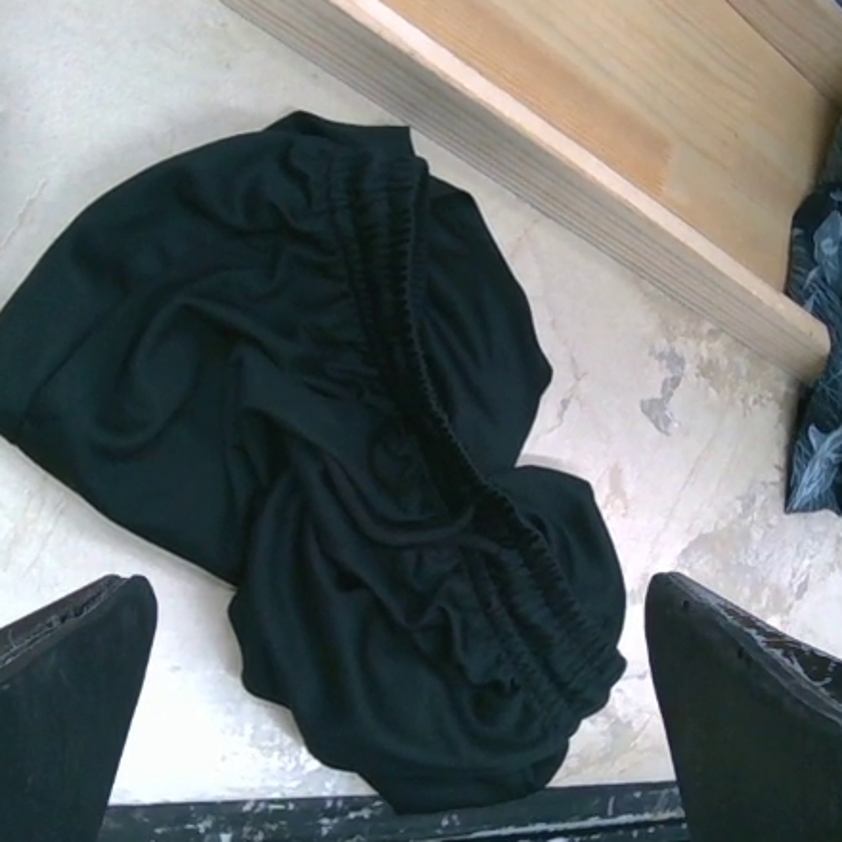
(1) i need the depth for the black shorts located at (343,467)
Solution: approx. 13.6 in
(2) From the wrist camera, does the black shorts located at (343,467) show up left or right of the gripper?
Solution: left
